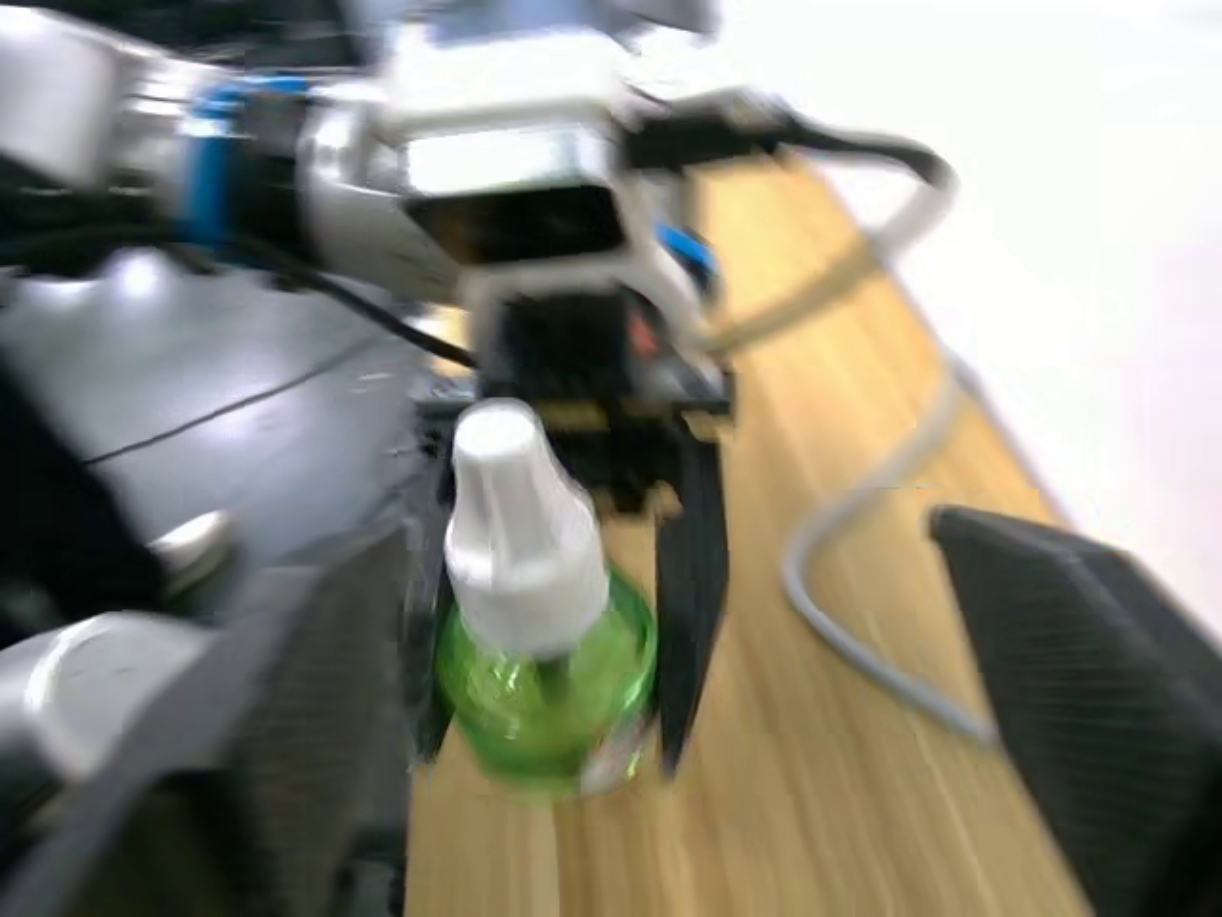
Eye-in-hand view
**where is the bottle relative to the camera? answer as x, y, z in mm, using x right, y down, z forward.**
(-11, 29, 122)

